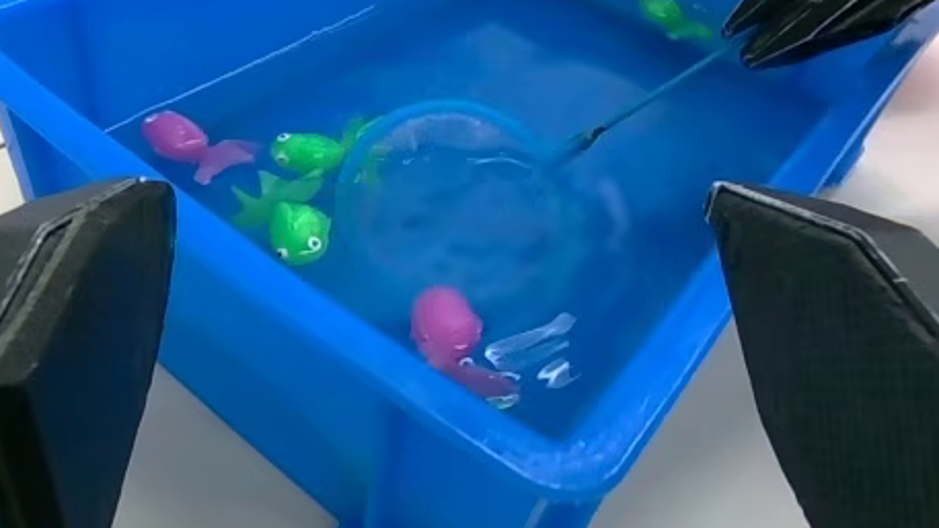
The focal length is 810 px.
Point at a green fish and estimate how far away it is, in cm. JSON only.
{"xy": [298, 229], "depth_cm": 23.6}
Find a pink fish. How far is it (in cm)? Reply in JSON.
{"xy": [175, 136], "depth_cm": 25.5}
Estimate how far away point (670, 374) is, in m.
0.143
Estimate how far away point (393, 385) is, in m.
0.136
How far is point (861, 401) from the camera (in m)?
0.069
